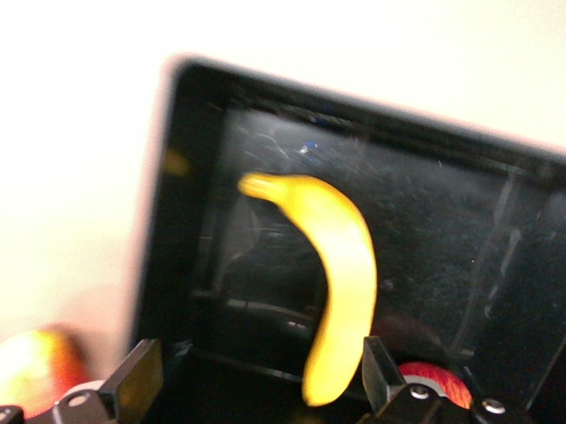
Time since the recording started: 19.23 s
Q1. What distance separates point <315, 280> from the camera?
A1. 27.3 centimetres

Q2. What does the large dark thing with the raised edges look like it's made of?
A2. Black plastic

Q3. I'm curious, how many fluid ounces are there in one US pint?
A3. 16 fluid ounces

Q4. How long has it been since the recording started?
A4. 19.23 s

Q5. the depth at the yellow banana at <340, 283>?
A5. 23.0 centimetres

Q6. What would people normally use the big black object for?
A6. It is normally used for holding or carrying things.

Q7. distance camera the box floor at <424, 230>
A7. 25.3 centimetres

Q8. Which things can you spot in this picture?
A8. A banana, a black bin, red and yellow round objects, gripper fingers

